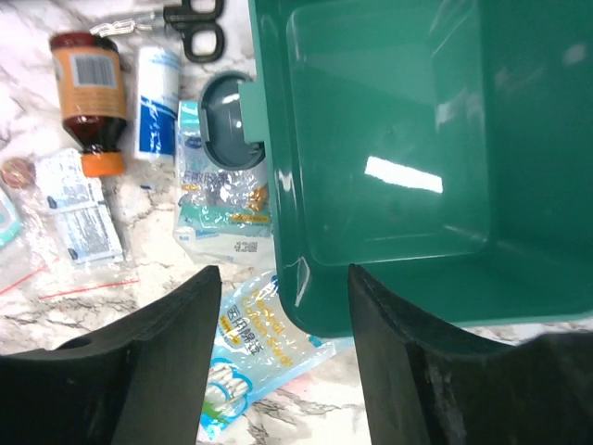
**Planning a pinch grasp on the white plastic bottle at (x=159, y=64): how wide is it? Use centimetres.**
2.9

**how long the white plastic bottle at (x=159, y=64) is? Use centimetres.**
8.4

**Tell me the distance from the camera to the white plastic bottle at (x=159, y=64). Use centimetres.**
26.4

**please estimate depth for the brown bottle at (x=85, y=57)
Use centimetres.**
25.3

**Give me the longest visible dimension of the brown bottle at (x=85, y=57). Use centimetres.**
10.0

